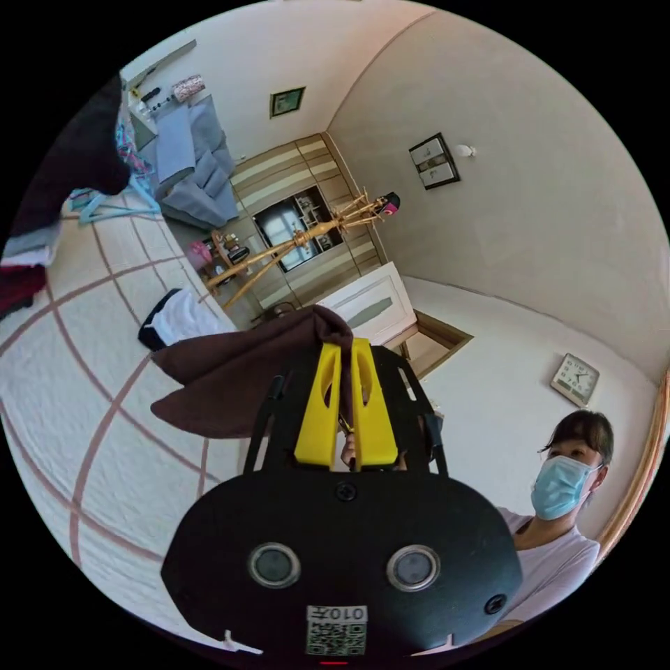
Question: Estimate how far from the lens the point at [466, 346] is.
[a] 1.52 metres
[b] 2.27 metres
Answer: a

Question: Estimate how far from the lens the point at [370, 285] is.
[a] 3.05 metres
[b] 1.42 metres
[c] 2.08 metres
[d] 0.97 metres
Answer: c

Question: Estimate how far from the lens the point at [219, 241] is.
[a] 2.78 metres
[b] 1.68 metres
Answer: b

